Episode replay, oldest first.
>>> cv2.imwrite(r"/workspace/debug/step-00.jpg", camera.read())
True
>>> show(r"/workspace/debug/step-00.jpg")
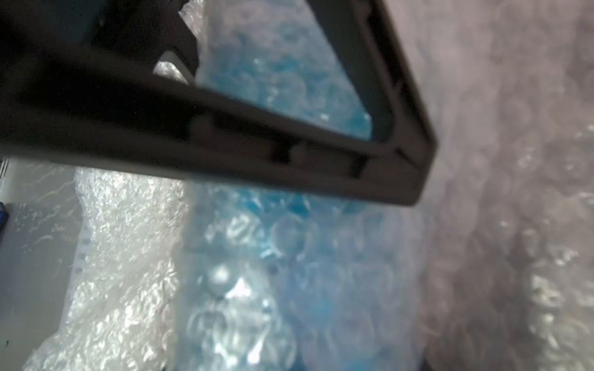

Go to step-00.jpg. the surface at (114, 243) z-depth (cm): 22.9
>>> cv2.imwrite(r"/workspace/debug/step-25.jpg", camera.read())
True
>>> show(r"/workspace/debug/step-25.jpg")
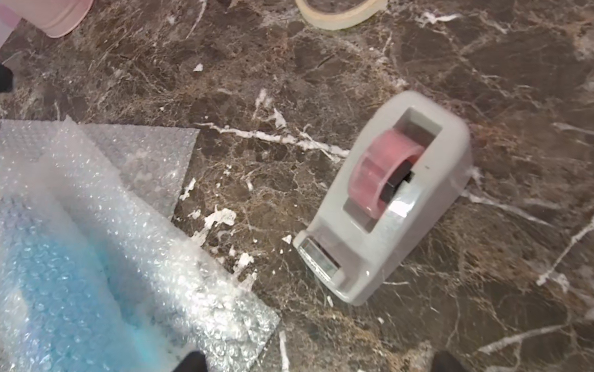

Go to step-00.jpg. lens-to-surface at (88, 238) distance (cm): 26.1
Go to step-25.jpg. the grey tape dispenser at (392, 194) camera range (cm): 18.3
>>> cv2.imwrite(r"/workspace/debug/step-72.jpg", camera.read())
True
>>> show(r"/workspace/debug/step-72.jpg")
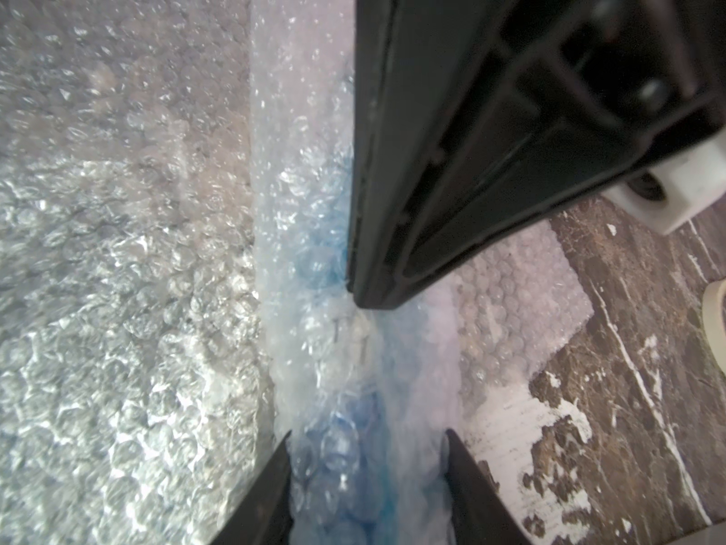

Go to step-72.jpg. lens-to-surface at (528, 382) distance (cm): 17.9
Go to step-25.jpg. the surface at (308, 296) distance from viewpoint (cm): 23.3
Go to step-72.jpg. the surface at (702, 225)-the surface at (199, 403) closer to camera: surface at (199, 403)
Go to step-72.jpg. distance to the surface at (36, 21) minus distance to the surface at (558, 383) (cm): -4.8
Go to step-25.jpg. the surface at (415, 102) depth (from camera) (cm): 18.8
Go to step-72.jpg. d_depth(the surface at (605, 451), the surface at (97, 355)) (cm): 6.9
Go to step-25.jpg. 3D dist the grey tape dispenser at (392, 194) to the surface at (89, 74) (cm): 38.8
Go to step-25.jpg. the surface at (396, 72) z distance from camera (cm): 25.2
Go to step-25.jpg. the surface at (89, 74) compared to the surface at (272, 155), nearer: surface at (272, 155)
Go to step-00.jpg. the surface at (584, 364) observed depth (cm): 8.0
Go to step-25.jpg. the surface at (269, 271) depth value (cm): 25.0
